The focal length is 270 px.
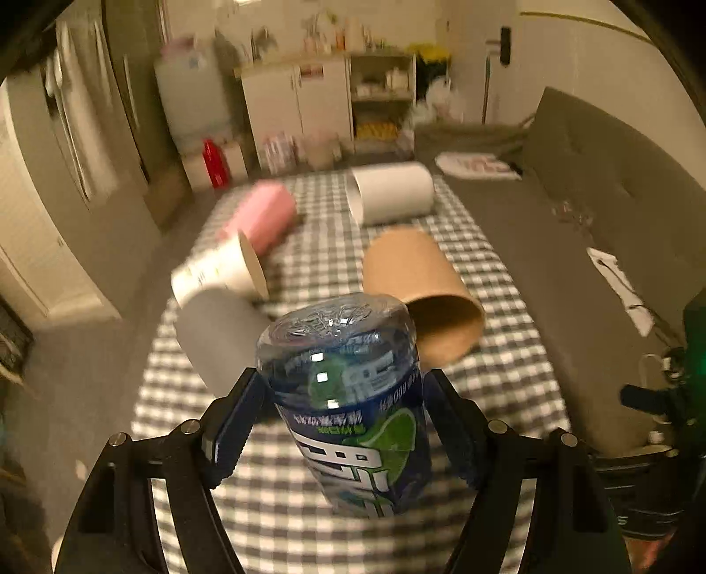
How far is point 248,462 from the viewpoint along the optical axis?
0.167m

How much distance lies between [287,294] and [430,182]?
218 millimetres

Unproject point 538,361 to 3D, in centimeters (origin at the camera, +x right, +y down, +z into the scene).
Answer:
(17.6, 5.3, 19.3)

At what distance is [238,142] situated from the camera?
1511 mm

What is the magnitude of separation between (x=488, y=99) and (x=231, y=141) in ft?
5.523

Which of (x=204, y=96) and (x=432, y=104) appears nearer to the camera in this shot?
(x=204, y=96)

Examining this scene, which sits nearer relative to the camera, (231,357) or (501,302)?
(231,357)

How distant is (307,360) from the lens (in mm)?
88

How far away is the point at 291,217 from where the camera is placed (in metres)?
0.329

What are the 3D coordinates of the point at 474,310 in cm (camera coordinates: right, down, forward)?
(8.9, 0.5, 17.0)

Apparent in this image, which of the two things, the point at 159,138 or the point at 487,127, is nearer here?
the point at 487,127

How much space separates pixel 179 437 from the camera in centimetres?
6.5

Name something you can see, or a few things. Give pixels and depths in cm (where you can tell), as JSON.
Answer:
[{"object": "clear blue plastic cup", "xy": [353, 398]}, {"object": "white paper cup", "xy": [221, 270], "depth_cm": 21.7}, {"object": "grey cup", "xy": [221, 336], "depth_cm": 16.2}, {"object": "checked tablecloth", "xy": [499, 353], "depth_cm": 20.5}, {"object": "pink cup", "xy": [265, 217], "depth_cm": 28.9}, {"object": "brown paper cup", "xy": [424, 292], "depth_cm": 14.8}]

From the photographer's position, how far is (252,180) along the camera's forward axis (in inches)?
63.57

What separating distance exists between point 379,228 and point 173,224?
1.578 m

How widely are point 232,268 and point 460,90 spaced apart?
208.0 cm

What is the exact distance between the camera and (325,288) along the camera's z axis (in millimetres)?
271

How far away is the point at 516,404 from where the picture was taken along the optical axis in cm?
17.4
